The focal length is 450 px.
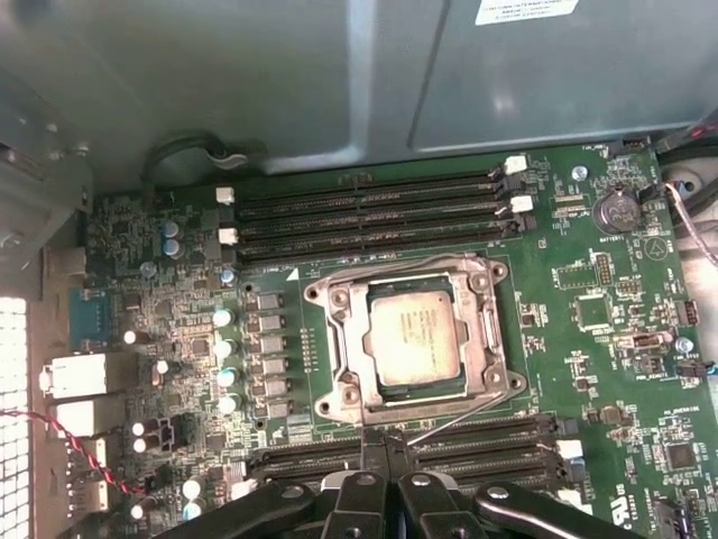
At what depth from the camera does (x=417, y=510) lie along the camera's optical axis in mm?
95

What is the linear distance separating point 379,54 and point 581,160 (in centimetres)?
14.3

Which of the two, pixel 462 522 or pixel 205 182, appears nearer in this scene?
pixel 462 522

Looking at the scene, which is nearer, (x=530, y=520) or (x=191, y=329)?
(x=530, y=520)

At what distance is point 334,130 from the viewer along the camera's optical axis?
0.20 meters

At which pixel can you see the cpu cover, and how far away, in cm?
[337,338], 21.4 cm

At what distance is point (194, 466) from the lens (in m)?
0.21

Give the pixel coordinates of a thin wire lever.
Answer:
[456, 419]

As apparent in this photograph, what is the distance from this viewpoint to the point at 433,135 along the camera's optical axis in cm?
21.1

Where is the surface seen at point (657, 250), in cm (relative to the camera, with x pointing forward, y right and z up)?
(22.8, 15.5, 1.2)

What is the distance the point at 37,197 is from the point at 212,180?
0.08 metres

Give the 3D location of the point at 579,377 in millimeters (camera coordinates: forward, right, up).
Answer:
(217, 109, -51)

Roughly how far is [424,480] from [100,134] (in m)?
0.17

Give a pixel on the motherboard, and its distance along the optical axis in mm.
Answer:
(605, 338), 220 mm

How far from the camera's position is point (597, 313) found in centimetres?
22.2

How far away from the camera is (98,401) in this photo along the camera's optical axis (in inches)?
7.51

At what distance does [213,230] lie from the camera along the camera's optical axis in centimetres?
22.6

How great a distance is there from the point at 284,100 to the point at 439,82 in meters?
0.06

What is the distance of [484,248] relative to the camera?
22.6 cm

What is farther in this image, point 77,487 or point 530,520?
point 77,487
